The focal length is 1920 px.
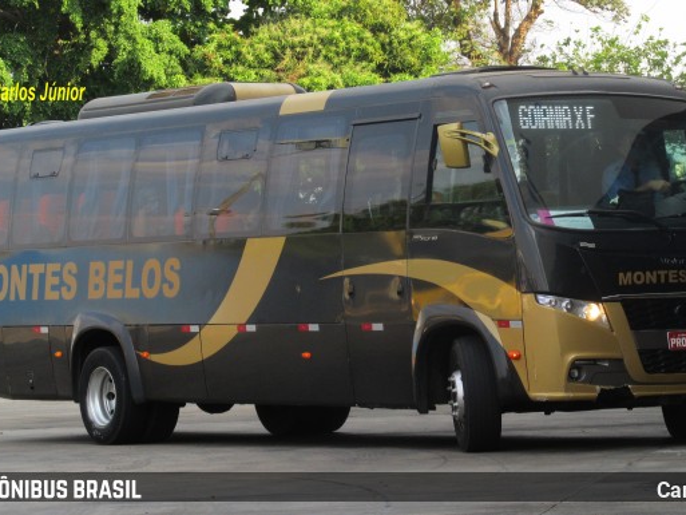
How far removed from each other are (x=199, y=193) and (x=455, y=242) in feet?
11.8

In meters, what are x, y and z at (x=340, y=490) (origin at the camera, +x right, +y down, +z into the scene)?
(-0.02, 1.46, 12.05)

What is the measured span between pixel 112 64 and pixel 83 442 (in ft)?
89.6

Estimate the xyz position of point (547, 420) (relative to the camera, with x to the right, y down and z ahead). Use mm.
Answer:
(2055, 1639, 19242)

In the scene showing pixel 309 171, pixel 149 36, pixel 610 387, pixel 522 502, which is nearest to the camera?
pixel 522 502

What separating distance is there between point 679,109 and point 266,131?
3.75 m

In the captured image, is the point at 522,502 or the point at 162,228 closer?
the point at 522,502

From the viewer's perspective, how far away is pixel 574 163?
560 inches

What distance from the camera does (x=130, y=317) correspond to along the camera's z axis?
1814cm

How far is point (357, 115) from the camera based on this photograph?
15.8 metres

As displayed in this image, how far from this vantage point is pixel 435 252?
580 inches

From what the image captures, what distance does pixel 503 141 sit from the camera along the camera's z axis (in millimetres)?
14299

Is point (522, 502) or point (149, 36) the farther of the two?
point (149, 36)

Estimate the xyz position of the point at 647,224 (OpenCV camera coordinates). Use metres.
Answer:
(2.25, -0.25, 14.15)

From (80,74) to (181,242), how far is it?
2878 centimetres

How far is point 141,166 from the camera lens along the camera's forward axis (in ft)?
59.8

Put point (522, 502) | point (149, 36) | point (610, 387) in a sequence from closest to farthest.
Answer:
point (522, 502) < point (610, 387) < point (149, 36)

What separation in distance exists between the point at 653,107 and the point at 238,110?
4130 mm

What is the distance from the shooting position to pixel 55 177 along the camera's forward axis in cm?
1927

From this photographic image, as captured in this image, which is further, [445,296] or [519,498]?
[445,296]

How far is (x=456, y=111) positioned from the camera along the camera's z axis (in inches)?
582

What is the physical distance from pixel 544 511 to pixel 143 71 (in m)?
34.5

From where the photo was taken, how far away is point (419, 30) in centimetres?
5198
